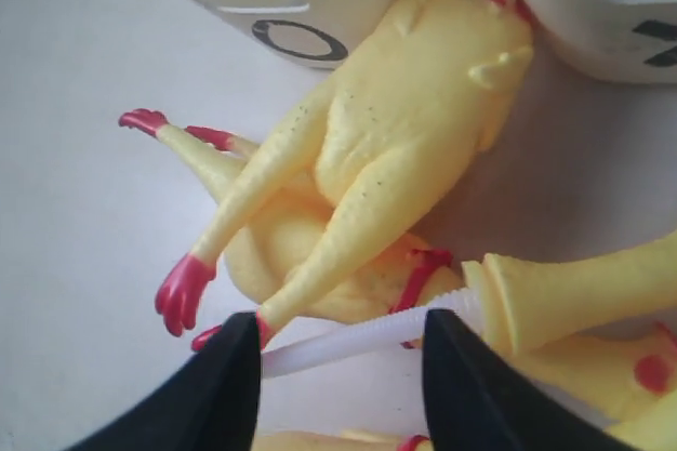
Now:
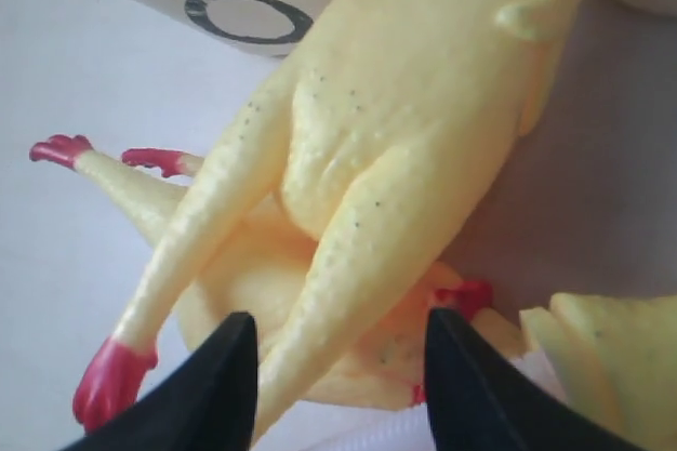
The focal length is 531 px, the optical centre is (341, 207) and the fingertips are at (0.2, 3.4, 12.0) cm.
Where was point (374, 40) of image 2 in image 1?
[389, 75]
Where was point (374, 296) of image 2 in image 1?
[370, 242]
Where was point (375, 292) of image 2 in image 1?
[371, 239]
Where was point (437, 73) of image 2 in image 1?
[427, 103]
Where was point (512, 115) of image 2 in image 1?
[473, 137]
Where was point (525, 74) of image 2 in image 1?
[484, 111]
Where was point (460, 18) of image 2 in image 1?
[446, 69]
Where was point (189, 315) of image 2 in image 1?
[237, 249]
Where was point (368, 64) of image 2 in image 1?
[383, 91]
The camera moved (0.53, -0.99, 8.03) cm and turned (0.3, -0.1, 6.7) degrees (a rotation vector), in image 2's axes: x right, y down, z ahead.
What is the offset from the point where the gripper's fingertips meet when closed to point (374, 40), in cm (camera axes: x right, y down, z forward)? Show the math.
Same point in image 1: (389, 75)
Lens distortion: small
With the camera's turn undone = (389, 75) rotated by (-0.3, 0.1, -6.7) degrees = (374, 73)
Parallax in y = 73 − 40 = 33 px
Pixels from centre = 73 − 207 = -134 px
Depth = (focal length × move down − pixels from centre × move ahead) ÷ parallax = (531 × (-0.99) − (-134) × 8.03) ÷ 33 = (-525.69 − (-1076.02)) ÷ 33 = 550.33 ÷ 33 = 16.7 cm
Right of the camera = (x − centre x) × depth ÷ focal length = (374 − 341) × 16.7 ÷ 531 = 1.0 cm
Down from the camera = (y − centre y) × depth ÷ focal length = (40 − 207) × 16.7 ÷ 531 = -5.3 cm
From the fingertips = (right, down, depth) − fingertips = (1.0, -5.3, 16.7) − (0.2, 3.4, 12.0) = (0.8, -8.7, 4.7) cm
Would closing now pinch that exact spot? no
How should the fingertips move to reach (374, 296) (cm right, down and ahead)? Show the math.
Same point in image 1: (370, 242)
Lens distortion: small
With the camera's turn undone = (370, 242) rotated by (-0.3, 0.1, -6.7) degrees = (375, 241)
Parallax in y = 241 − 296 = -55 px
Pixels from centre = 241 − 207 = 34 px
Depth = (focal length × move down − pixels from centre × move ahead) ÷ parallax = (531 × (-0.99) − 34 × 8.03) ÷ (-55) = (-525.69 − 273.02) ÷ (-55) = -798.71 ÷ (-55) = 14.5 cm
Right of the camera = (x − centre x) × depth ÷ focal length = (374 − 341) × 14.5 ÷ 531 = 0.9 cm
Down from the camera = (y − centre y) × depth ÷ focal length = (296 − 207) × 14.5 ÷ 531 = 2.4 cm
From the fingertips = (right, down, depth) − fingertips = (0.9, 2.4, 14.5) − (0.2, 3.4, 12.0) = (0.7, -1.0, 2.5) cm
Would closing now pinch that exact spot? no
